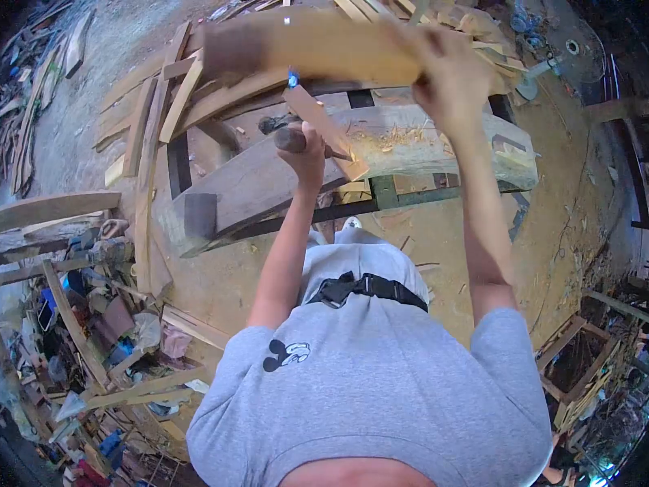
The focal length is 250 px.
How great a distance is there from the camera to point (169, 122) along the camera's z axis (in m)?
0.519

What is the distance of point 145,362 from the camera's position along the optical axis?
107.1cm

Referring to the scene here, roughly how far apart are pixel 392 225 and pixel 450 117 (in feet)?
3.708

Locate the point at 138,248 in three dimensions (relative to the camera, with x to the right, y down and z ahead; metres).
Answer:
(-0.509, 0.009, 0.543)

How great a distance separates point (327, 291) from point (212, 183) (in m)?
0.370

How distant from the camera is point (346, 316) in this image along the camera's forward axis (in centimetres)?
29.1

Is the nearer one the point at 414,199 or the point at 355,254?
the point at 355,254

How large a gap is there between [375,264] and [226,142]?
1181 millimetres

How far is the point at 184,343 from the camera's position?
4.079 feet

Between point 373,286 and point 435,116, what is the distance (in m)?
0.240

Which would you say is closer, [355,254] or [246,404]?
[246,404]

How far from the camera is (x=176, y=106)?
51.1 centimetres

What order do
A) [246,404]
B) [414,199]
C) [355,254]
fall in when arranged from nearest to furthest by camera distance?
1. [246,404]
2. [355,254]
3. [414,199]

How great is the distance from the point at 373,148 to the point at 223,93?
0.426 metres

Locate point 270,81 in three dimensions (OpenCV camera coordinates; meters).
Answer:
(-0.142, -0.425, 0.543)

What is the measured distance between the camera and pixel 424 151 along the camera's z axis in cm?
53.2

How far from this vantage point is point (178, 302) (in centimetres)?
122.6

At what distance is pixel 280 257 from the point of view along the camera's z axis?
368 mm

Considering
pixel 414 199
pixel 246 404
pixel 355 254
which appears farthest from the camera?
pixel 414 199

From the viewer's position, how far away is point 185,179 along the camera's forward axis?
2.055 ft

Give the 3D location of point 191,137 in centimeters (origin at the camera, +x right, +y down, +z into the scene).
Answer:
(-76.3, -61.6, 120.1)

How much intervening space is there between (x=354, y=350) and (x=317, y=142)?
0.276 meters
